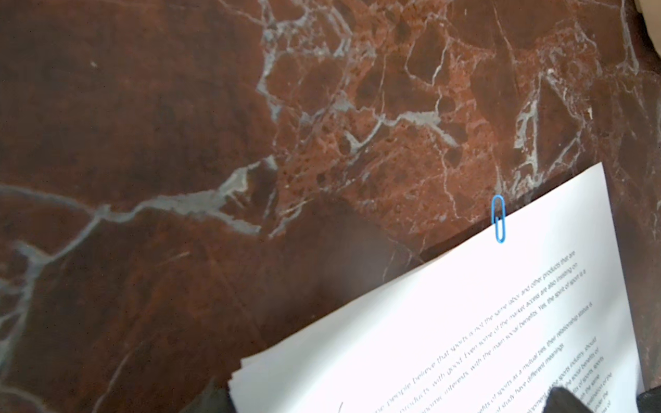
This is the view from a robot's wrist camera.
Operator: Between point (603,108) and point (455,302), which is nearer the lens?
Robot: point (455,302)
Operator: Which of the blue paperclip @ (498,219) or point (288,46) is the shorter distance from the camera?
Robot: point (288,46)
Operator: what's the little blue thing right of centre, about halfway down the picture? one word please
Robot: paperclip
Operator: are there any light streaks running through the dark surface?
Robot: yes, pale grey streaks run across it.
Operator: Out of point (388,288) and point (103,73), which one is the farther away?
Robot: point (388,288)
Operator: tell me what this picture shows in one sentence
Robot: a stack of printed white pages held with a blue paperclip lies on a reddish-brown marbled surface with pale grey veins.
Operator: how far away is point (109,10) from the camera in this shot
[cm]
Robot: 10 centimeters
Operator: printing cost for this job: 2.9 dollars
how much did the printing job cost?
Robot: 2.9 dollars
